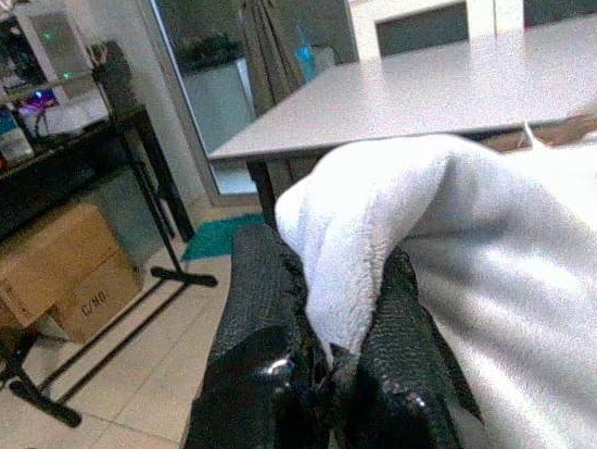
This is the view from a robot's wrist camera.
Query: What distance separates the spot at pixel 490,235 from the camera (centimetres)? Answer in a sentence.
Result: From the viewpoint of this photo, the spot at pixel 490,235 is 9.5 centimetres away.
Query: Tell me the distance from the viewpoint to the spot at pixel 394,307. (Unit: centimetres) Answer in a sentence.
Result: Along the camera's viewing axis, the spot at pixel 394,307 is 6.6 centimetres out.
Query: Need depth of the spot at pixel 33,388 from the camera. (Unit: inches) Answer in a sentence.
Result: From the lens, the spot at pixel 33,388 is about 49.8 inches away.
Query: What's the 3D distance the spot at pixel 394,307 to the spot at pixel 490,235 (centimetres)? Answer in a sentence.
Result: In the real scene, the spot at pixel 394,307 and the spot at pixel 490,235 are separated by 4.1 centimetres, point to point.
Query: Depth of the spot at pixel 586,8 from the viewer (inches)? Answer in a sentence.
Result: In camera coordinates, the spot at pixel 586,8 has a depth of 37.8 inches.
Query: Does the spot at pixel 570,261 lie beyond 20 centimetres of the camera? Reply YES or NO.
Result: NO
